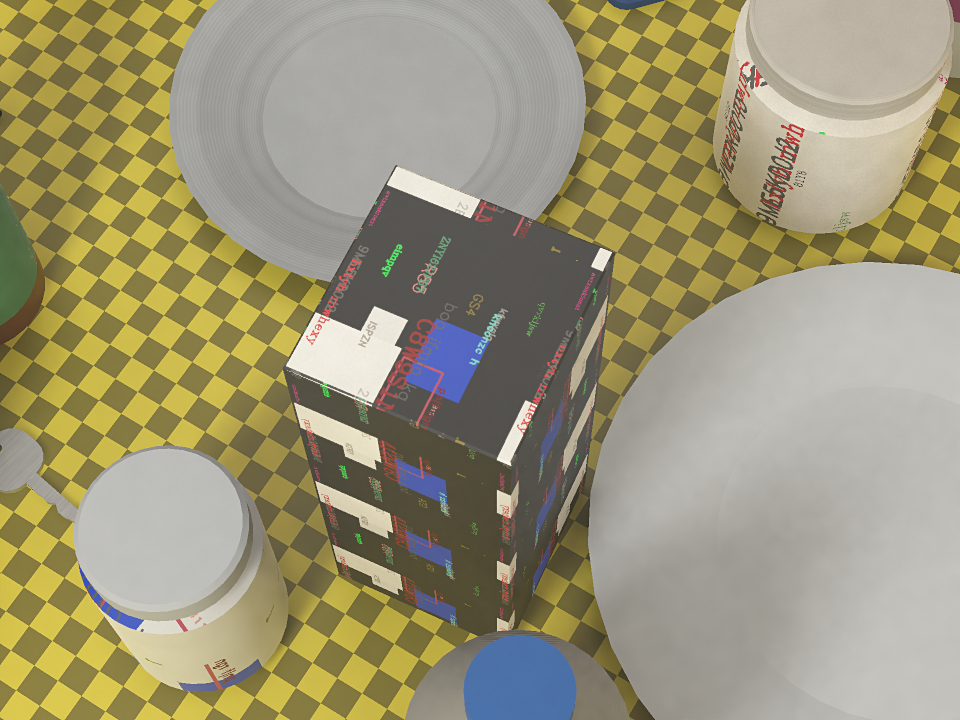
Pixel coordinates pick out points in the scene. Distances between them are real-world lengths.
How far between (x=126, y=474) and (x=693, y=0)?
36.9 cm

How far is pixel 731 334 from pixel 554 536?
0.118 m

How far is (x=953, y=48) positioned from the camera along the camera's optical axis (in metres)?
0.774

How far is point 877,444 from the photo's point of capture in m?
0.715

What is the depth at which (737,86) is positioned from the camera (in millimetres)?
706

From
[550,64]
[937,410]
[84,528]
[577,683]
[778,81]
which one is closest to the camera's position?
[577,683]

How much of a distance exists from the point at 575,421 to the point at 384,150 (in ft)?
0.726

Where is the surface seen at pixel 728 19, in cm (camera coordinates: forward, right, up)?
(80.7, 11.5, 15.8)

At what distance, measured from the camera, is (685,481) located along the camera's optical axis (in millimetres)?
703

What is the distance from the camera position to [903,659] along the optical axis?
677mm

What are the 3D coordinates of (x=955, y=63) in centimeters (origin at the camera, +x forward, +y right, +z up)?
(78.3, 21.4, 13.3)

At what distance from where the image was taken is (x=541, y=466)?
56.4 centimetres

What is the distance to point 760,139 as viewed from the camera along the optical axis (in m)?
0.710

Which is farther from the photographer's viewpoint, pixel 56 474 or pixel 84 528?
pixel 56 474

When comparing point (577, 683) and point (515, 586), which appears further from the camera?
point (515, 586)

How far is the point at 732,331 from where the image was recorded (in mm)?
725

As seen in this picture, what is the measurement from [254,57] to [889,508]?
0.344 m
